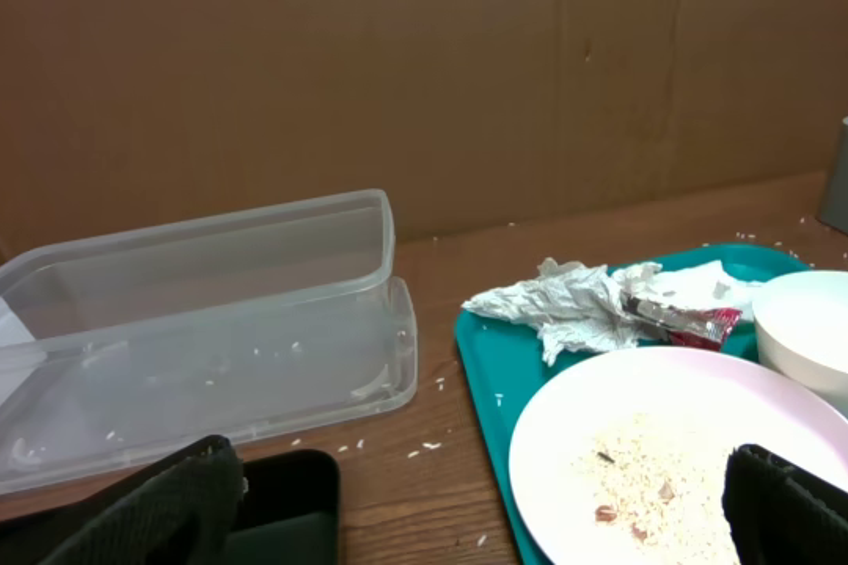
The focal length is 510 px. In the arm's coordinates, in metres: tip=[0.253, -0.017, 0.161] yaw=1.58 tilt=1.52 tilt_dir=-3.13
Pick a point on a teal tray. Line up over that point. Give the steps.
Teal tray: at (508, 371)
Going straight down, the gripper lands: below the picture
Offset right in the picture ~ 0.000 m
Offset up in the picture ~ 0.233 m
Picture right, in the arm's axes = (cos(yaw), sin(yaw)) = (cos(1.58), sin(1.58)) = (-0.009, 1.000)
Picture up, in the arm's axes = (-sin(yaw), cos(yaw)) = (-1.000, -0.009)
Move = offset right * picture right + offset up * picture up = 0.000 * (-0.009, 1.000) + 0.233 * (-1.000, -0.009) = (-0.233, -0.002) m
Target = tip + move = (0.253, -0.017) + (-0.233, -0.002) = (0.020, -0.019) m
Distance to move = sqrt((-0.233)**2 + (-0.002)**2) = 0.233 m
Lined up to begin with (within 0.02 m)? 0.233 >= 0.02, so no
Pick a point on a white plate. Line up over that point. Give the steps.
White plate: at (650, 379)
Going straight down, the gripper lands: below the picture
Offset right in the picture ~ 0.093 m
Offset up in the picture ~ 0.193 m
Picture right, in the arm's axes = (cos(yaw), sin(yaw)) = (cos(1.58), sin(1.58)) = (-0.009, 1.000)
Picture up, in the arm's axes = (-sin(yaw), cos(yaw)) = (-1.000, -0.009)
Move = offset right * picture right + offset up * picture up = 0.093 * (-0.009, 1.000) + 0.193 * (-1.000, -0.009) = (-0.194, 0.091) m
Target = tip + move = (0.253, -0.017) + (-0.194, 0.091) = (0.059, 0.074) m
Distance to move = sqrt((-0.194)**2 + 0.091**2) = 0.214 m
Lined up to begin with (within 0.02 m)? 0.214 >= 0.02, so no
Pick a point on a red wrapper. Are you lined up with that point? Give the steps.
Red wrapper: at (693, 328)
Going straight down, the gripper lands: below the picture
Offset right in the picture ~ 0.128 m
Offset up in the picture ~ 0.221 m
Picture right, in the arm's axes = (cos(yaw), sin(yaw)) = (cos(1.58), sin(1.58)) = (-0.009, 1.000)
Picture up, in the arm's axes = (-sin(yaw), cos(yaw)) = (-1.000, -0.009)
Move = offset right * picture right + offset up * picture up = 0.128 * (-0.009, 1.000) + 0.221 * (-1.000, -0.009) = (-0.222, 0.126) m
Target = tip + move = (0.253, -0.017) + (-0.222, 0.126) = (0.031, 0.109) m
Distance to move = sqrt((-0.222)**2 + 0.126**2) = 0.255 m
Lined up (within 0.02 m)? 0.255 >= 0.02, so no
